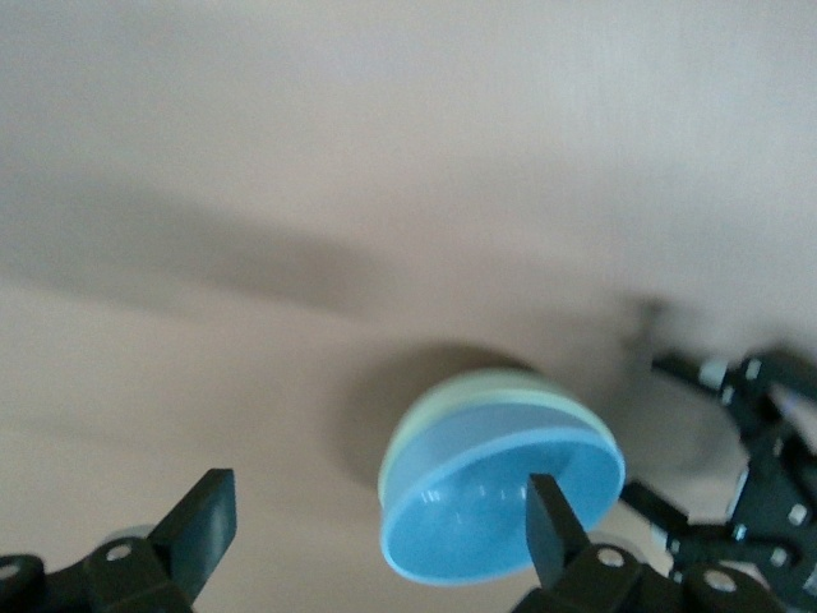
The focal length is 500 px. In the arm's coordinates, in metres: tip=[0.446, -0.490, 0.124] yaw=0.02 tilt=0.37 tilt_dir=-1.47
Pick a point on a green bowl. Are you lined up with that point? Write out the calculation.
Green bowl: at (472, 390)
Going straight down, the gripper lands at: (386, 320)
Error right in the picture ≈ 0.046 m
Error up in the picture ≈ -0.025 m
Picture right, in the arm's axes = (cos(yaw), sin(yaw)) = (cos(0.02), sin(0.02)) = (1.000, 0.020)
Picture up, in the arm's axes = (-sin(yaw), cos(yaw)) = (-0.020, 1.000)
Move = error right · picture right + error up · picture up = 0.046 · (1.000, 0.020) + (-0.025) · (-0.020, 1.000) = (0.046, -0.024) m
New position = tip + move = (0.446, -0.490) + (0.046, -0.024) = (0.492, -0.514) m
Distance to move = √(0.046² + (-0.024)²) = 0.052 m
Lined up (within 0.02 m)? 0.052 ≥ 0.02, so no
